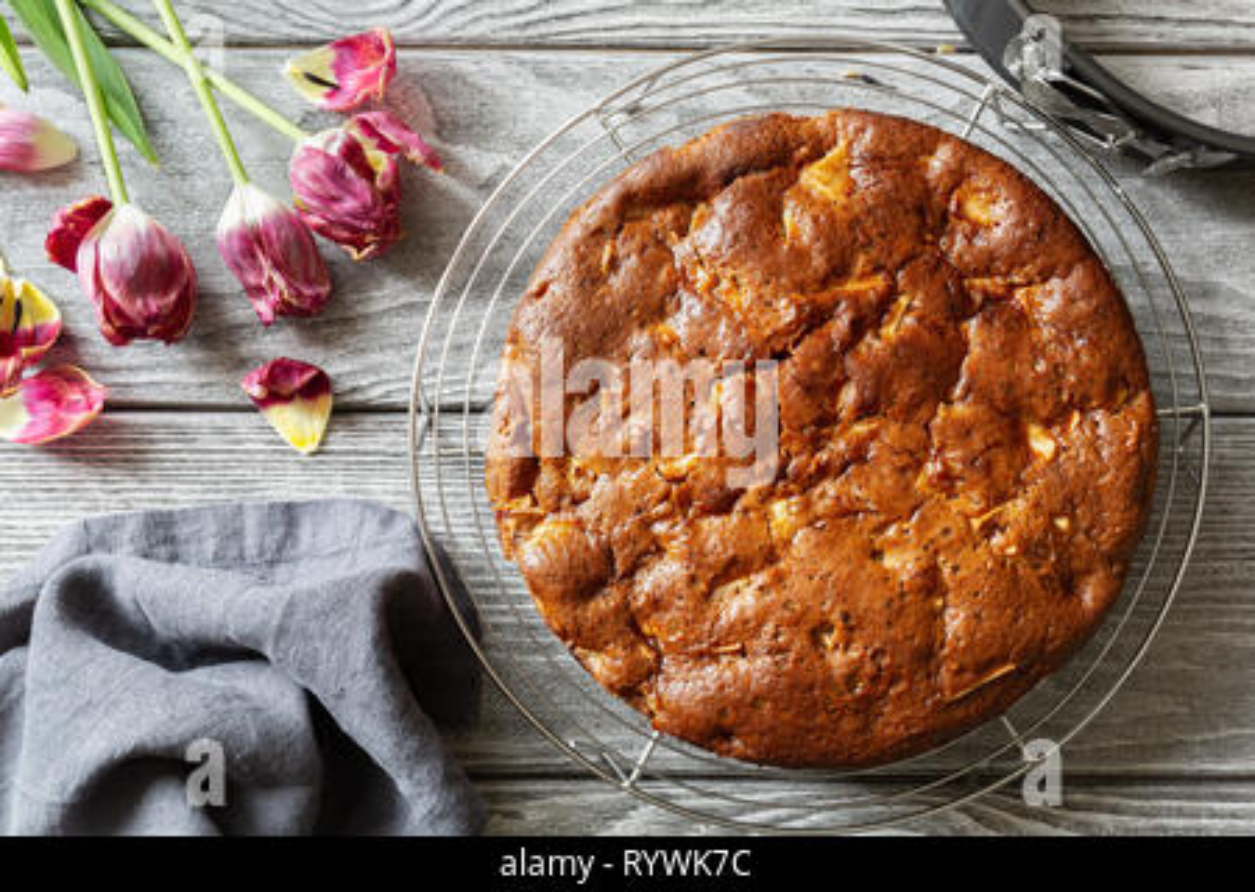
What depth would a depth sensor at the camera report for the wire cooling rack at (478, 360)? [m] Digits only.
0.674
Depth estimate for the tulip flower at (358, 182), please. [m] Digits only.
0.647
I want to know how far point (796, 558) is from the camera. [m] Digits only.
0.600
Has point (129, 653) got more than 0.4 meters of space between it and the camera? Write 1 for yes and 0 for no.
1
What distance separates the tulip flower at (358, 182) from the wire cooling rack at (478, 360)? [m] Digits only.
0.083
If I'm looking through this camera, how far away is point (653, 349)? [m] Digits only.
0.602
